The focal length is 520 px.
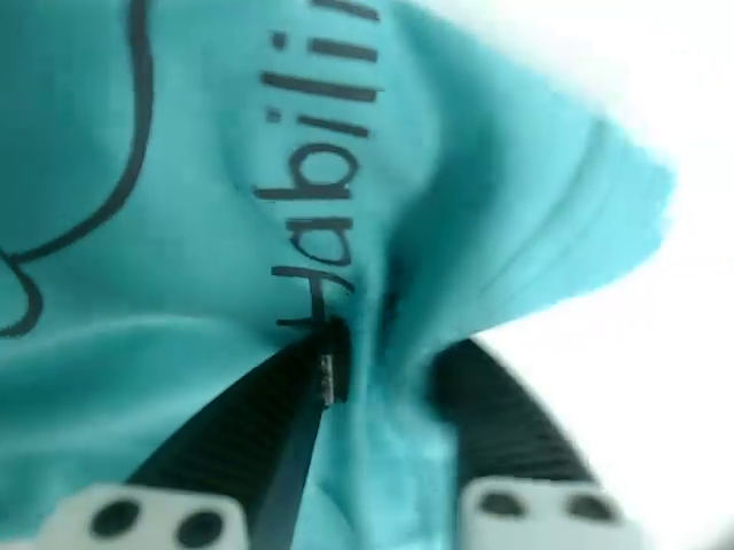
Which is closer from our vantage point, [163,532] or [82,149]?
[163,532]

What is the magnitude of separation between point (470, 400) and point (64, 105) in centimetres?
9.6

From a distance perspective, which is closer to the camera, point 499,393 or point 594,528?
point 594,528

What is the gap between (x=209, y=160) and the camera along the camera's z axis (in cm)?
10.8

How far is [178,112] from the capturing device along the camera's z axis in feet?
0.33

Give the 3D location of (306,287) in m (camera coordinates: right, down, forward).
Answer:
(-0.018, 0.003, 0.128)

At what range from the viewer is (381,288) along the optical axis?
0.415 ft

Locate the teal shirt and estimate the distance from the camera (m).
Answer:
[173, 172], 0.108 m

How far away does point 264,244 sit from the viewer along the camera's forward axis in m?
0.12

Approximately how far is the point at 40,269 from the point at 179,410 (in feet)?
0.16

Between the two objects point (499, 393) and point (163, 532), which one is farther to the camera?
point (499, 393)

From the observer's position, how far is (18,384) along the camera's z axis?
0.13 metres

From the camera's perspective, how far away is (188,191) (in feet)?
0.36

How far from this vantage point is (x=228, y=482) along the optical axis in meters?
0.08

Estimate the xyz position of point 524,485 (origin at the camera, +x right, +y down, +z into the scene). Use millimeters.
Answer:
(22, 32, 78)

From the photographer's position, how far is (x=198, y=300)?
127 millimetres

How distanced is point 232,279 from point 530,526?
8.4 centimetres

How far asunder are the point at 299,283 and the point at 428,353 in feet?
0.12
